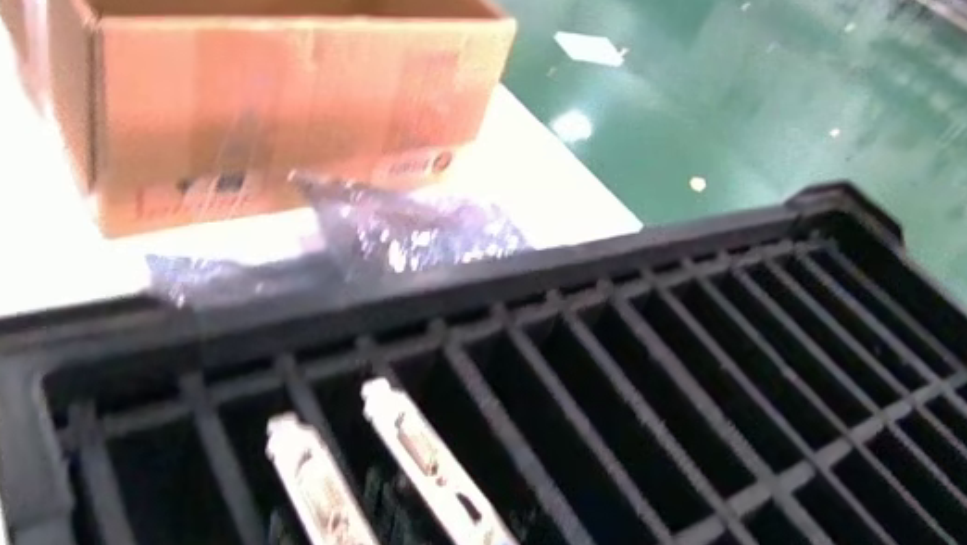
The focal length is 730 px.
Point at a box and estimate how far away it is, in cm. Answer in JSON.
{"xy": [221, 34], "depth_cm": 43.0}
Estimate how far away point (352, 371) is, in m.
0.32
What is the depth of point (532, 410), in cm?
35.8
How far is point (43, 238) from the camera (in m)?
0.47
